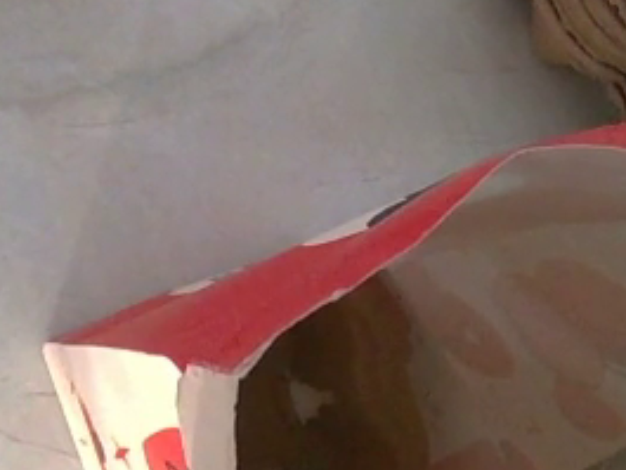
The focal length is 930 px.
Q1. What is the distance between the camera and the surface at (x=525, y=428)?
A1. about 30.0 cm

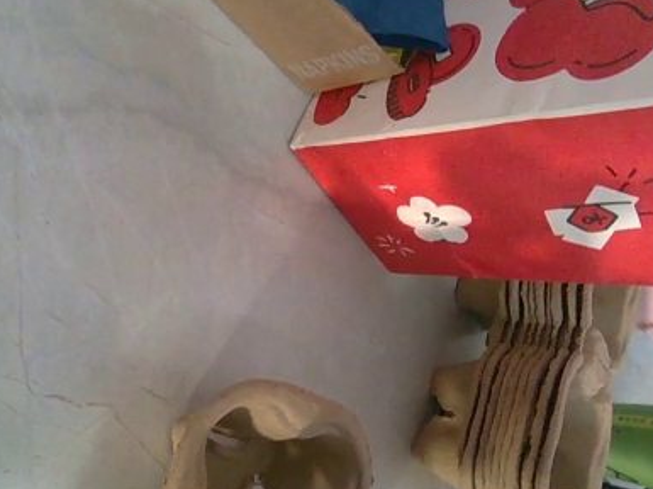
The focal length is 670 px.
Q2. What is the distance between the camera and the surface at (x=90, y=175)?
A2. about 24.6 cm

